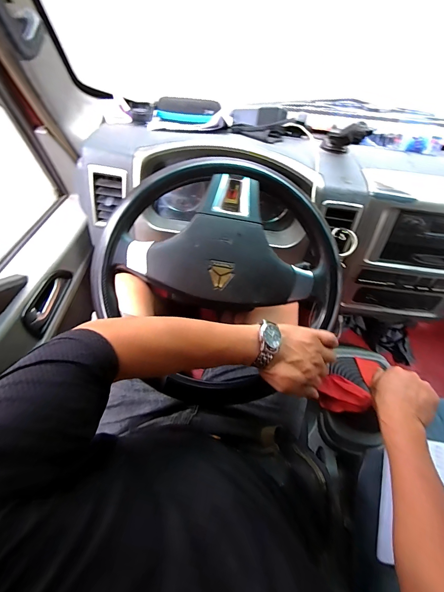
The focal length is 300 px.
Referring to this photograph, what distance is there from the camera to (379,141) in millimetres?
764

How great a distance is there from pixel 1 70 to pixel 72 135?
16.4 cm

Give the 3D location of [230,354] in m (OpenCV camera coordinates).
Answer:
(0.012, 0.081, 0.435)

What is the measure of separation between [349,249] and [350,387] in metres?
0.313

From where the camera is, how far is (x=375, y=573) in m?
0.566

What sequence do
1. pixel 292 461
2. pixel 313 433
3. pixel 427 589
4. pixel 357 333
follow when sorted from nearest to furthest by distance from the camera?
1. pixel 427 589
2. pixel 292 461
3. pixel 313 433
4. pixel 357 333

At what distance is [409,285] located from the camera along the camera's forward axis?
693mm

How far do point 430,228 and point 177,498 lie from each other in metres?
0.646

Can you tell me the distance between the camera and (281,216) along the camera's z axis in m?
0.723

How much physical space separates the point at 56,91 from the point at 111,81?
0.938 metres

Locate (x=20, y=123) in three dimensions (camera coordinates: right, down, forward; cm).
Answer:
(-39.8, -34.2, 57.1)

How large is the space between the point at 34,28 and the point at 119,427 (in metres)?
0.650

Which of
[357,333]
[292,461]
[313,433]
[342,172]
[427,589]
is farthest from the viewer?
[357,333]

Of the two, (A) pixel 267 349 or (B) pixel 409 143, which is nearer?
(A) pixel 267 349

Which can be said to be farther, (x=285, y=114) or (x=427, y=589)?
(x=285, y=114)

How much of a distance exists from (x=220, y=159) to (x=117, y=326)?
33.6 centimetres

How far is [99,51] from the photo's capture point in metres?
1.239

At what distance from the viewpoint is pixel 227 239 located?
49.6cm

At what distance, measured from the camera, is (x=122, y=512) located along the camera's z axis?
0.912 ft

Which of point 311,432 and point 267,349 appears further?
point 311,432

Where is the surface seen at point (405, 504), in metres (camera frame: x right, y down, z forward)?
(0.252, 0.283, 0.439)

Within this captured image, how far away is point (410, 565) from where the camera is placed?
0.406 metres

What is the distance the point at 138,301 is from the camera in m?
0.675
